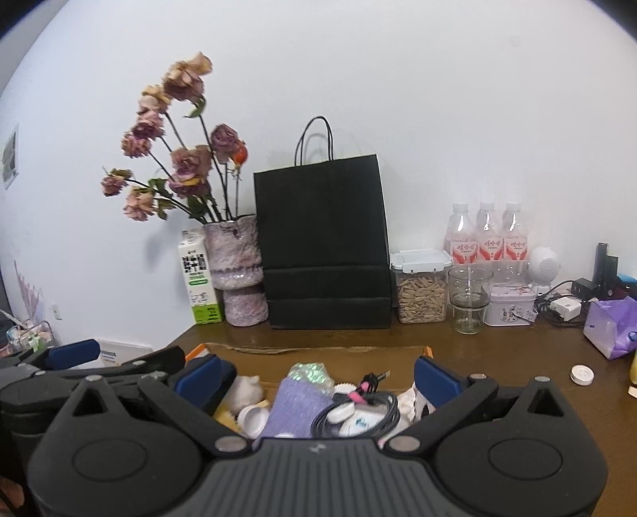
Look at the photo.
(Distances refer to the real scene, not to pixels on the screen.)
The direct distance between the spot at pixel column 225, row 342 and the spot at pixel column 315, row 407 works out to 0.353 metres.
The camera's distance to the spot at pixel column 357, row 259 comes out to 0.557 metres.
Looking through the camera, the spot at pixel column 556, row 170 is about 0.479 metres away.
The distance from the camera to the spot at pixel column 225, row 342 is 0.612 metres.
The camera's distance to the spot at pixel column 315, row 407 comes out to 0.321 metres.
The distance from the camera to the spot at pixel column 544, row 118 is 0.446 metres.
